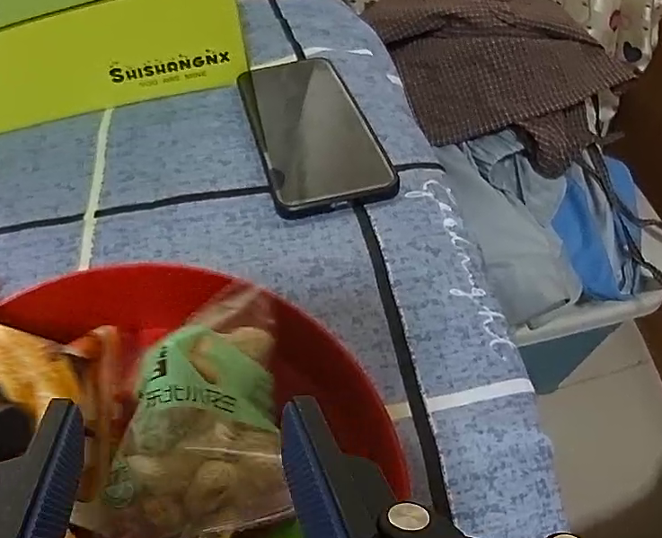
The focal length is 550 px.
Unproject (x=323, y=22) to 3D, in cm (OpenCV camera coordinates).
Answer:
(0.3, -22.2, 47.0)

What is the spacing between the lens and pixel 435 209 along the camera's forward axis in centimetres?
31.4

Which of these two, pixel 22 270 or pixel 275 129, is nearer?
pixel 22 270

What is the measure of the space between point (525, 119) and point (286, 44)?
259 millimetres

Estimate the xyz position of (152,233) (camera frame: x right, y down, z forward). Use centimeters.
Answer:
(-10.4, -2.1, 31.0)

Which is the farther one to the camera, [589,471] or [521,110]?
[589,471]

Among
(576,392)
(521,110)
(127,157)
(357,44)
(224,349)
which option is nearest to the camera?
(224,349)

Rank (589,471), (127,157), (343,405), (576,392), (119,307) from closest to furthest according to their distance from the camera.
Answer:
1. (343,405)
2. (119,307)
3. (127,157)
4. (589,471)
5. (576,392)

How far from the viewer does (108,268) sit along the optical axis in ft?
0.73

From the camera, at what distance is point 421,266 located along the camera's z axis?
28.8cm

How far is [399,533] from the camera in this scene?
0.256ft

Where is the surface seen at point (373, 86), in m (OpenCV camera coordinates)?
(0.036, -0.134, 0.399)

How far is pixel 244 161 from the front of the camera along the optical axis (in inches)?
13.85

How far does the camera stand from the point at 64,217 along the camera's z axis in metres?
0.32

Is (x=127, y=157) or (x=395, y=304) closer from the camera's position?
(x=395, y=304)

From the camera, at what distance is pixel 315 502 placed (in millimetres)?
92

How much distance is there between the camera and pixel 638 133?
34.41 inches

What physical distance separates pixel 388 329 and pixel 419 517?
184mm

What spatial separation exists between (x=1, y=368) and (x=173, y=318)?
3.83 inches

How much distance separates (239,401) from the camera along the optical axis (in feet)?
0.56

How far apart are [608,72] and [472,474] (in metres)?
0.50

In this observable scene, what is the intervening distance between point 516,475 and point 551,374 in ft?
2.43

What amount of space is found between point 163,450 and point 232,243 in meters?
0.16
